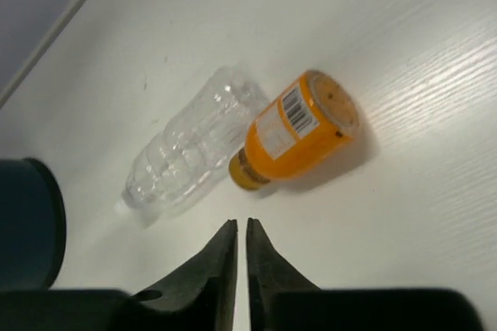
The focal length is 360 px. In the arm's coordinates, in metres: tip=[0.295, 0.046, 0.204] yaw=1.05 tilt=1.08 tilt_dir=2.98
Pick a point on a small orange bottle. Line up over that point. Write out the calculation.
Small orange bottle: at (311, 120)
Going straight down, the gripper lands at: (368, 221)
Error right in the image ≈ -0.015 m
Error up in the image ≈ 0.072 m
Image right, in the arm's axes = (cos(yaw), sin(yaw)) = (cos(1.05), sin(1.05)) = (0.498, 0.867)
Image up, in the arm's axes = (-sin(yaw), cos(yaw)) = (-0.867, 0.498)
Move = error right * image right + error up * image up = -0.015 * (0.498, 0.867) + 0.072 * (-0.867, 0.498) = (-0.070, 0.023) m
Target = tip + move = (0.295, 0.046) + (-0.070, 0.023) = (0.225, 0.069) m
Length of the move = sqrt((-0.070)^2 + 0.023^2) = 0.074 m
Lined up to begin with (within 0.02 m)? 0.074 >= 0.02, so no
